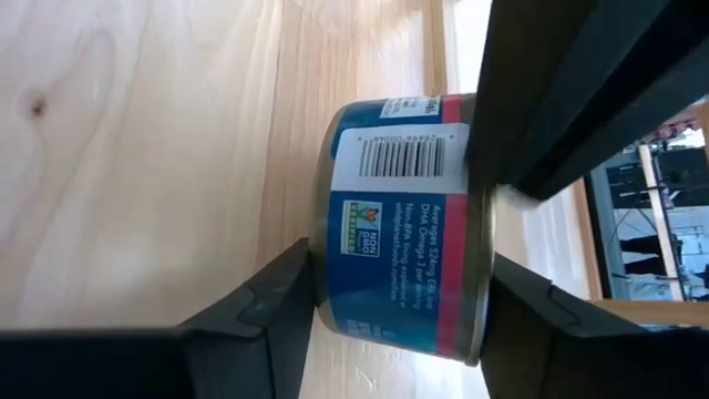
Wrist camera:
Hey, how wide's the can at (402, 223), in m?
0.044 m

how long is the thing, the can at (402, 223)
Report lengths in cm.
6.7 cm

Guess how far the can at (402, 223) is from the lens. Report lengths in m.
0.084 m

